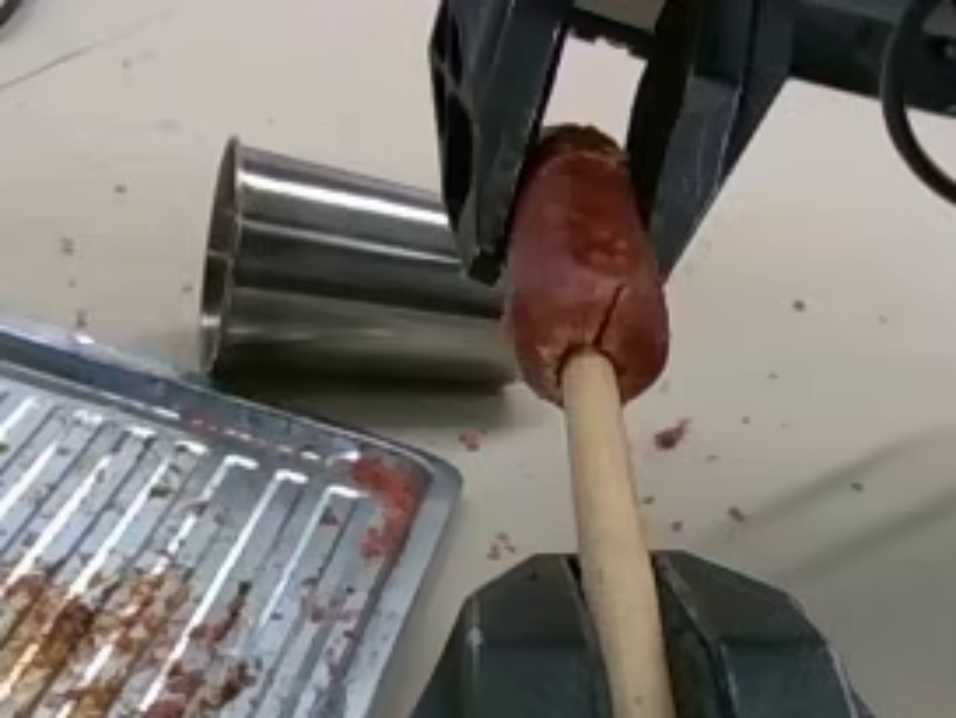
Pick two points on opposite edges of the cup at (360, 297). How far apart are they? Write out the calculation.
Real size ≈ 5.0 cm
Edges: (357, 372), (365, 176)
Apparent size = sqrt((365 - 357)^2 + (372 - 176)^2) = 196 px
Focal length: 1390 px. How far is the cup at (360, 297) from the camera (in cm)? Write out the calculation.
Depth = focal length * real size / apparent size = 1390 * 5.0 / 196 = 35.5 cm
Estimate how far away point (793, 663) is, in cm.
7.7
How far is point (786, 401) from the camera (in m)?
0.389
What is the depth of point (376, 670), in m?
0.266
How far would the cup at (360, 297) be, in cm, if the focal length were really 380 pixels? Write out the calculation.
Depth = focal length * real size / apparent size = 380 * 5.0 / 196 = 9.7 cm
